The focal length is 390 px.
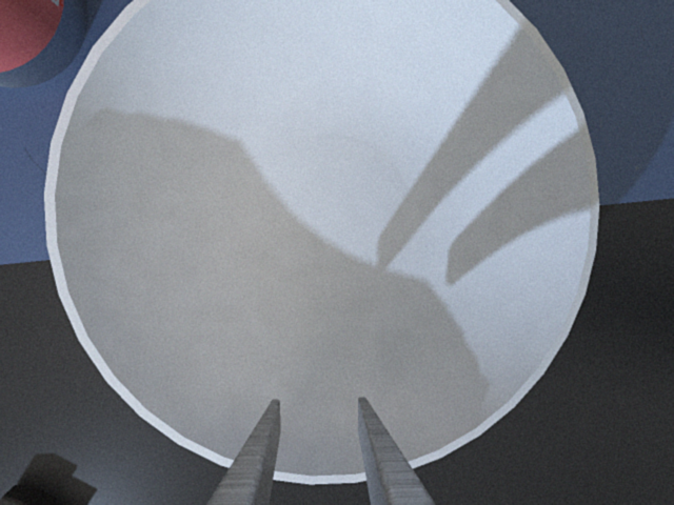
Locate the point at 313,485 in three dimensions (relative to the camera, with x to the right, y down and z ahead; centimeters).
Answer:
(-1.1, 10.6, 17.6)

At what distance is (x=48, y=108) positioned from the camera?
0.500 ft

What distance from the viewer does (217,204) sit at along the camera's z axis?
0.513ft

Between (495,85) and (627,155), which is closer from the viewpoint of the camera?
(495,85)

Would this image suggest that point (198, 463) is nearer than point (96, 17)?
No

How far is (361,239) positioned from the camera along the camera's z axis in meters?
0.16

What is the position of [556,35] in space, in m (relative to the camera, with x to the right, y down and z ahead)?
(0.093, -0.093, 0.165)

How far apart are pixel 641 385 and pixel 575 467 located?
0.05m

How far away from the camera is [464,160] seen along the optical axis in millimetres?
156

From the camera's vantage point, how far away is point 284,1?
0.13m

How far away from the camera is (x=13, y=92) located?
0.15m

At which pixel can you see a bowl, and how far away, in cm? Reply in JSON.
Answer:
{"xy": [321, 220], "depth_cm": 16.1}

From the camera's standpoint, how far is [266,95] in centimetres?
15.0

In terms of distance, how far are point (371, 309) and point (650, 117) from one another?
0.15 meters

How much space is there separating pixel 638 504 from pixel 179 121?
27.2 centimetres

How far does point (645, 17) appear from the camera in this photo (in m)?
0.17

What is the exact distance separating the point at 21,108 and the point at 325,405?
166 mm
